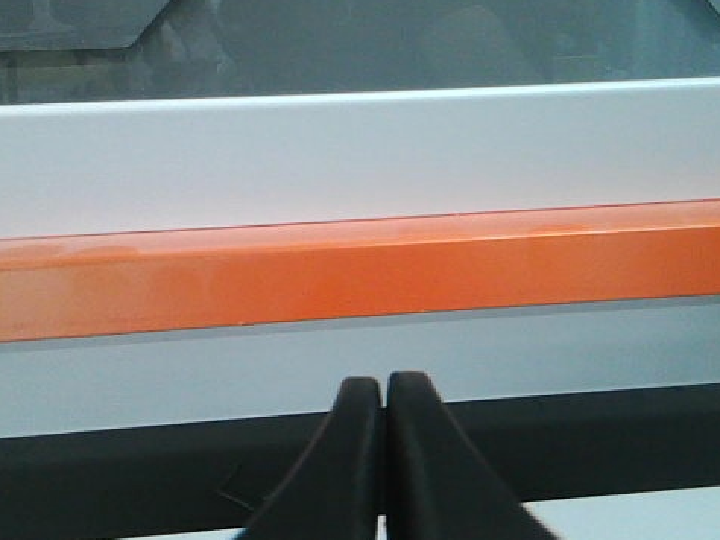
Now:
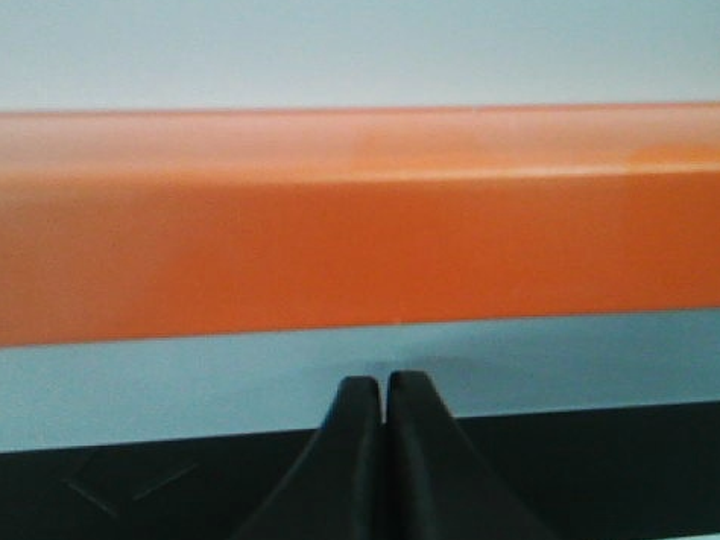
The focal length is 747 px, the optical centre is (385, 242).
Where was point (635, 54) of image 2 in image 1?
[558, 173]
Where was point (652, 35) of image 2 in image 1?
[565, 163]
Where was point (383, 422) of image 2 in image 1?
on the gripper
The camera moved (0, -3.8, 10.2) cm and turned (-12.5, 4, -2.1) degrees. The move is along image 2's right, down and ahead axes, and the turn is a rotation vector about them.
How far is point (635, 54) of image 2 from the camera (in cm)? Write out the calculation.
Match in image 1: (558, 173)
Lens distortion: small
Without the rotation = (558, 173) rotated by (12.5, -4, 2.1) degrees = (516, 10)
Disparity in x = 516 - 635 = -119 px
Pixels from centre = 516 - 385 = 131 px
Depth = (focal length * move right - pixels from centre * move ahead) / disparity = (747 * 0 - 131 * 10.2) / (-119) = (0 - 1336.2) / (-119) = -1336.2 / (-119) = 11.2 cm
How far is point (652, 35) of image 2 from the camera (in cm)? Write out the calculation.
Match in image 1: (565, 163)
Lens distortion: small
Without the rotation = (565, 163) rotated by (12.5, -4, 2.1) degrees = (524, 0)
Disparity in x = 524 - 652 = -128 px
Pixels from centre = 524 - 385 = 139 px
Depth = (focal length * move right - pixels from centre * move ahead) / disparity = (747 * 0 - 139 * 10.2) / (-128) = (0 - 1417.8) / (-128) = -1417.8 / (-128) = 11.1 cm
